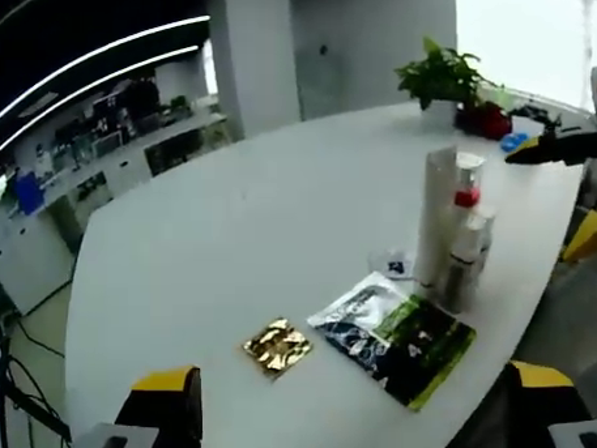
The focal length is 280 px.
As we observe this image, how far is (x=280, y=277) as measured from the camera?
0.386 m

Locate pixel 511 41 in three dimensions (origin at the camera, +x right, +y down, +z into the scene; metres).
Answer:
(1.538, -1.519, 1.318)

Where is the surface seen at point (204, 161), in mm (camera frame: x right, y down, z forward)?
(-366, -243, 1007)

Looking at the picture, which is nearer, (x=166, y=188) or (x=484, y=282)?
(x=484, y=282)

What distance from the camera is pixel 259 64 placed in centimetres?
246.7

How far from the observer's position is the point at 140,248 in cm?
54.0

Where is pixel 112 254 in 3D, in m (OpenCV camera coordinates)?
(-0.451, 0.057, 0.554)

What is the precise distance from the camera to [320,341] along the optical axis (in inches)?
11.17

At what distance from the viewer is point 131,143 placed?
8.517 ft

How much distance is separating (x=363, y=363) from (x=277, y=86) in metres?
2.964

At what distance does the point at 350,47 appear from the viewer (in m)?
2.548

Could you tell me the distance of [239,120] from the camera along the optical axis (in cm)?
268.6

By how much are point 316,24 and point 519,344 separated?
3.536 metres

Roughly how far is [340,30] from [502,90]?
6.760 feet

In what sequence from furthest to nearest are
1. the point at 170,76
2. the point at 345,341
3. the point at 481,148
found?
the point at 170,76
the point at 481,148
the point at 345,341

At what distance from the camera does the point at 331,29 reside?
258.8 cm

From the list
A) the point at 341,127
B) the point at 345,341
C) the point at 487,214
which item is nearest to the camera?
the point at 487,214

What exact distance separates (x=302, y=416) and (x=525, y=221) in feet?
1.620

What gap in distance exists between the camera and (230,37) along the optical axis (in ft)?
7.093

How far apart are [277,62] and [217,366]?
295.3 cm

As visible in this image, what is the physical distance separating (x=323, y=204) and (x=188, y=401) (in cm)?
49.2

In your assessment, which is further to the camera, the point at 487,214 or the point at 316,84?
the point at 316,84

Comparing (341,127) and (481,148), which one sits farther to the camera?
(341,127)
